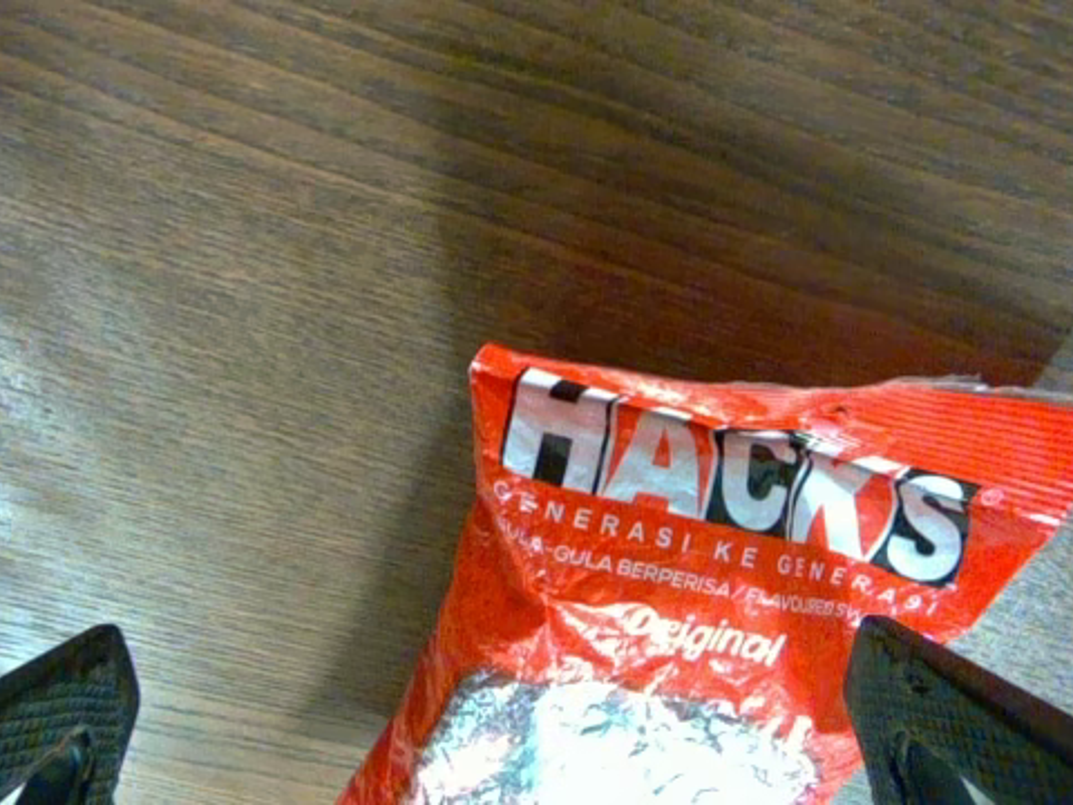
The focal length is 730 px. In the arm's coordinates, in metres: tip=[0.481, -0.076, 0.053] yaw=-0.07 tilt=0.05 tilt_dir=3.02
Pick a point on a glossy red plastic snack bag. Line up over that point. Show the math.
Glossy red plastic snack bag: pixel (709, 517)
Going straight down, the gripper lands at: (499, 531)
Error right in the picture ≈ 0.035 m
Error up in the picture ≈ 0.002 m
Picture right, in the arm's axes = (cos(yaw), sin(yaw)) = (cos(-0.07), sin(-0.07)) = (0.998, -0.070)
Picture up, in the arm's axes = (-sin(yaw), cos(yaw)) = (0.070, 0.998)
Move = error right × picture right + error up × picture up = 0.035 × (0.998, -0.070) + 0.002 × (0.070, 0.998) = (0.035, 0.000) m
Target = tip + move = (0.481, -0.076) + (0.035, 0.000) = (0.516, -0.076) m
Distance to move = √(0.035² + 0.000²) = 0.035 m
Lined up to begin with (within 0.02 m)? 0.035 ≥ 0.02, so no
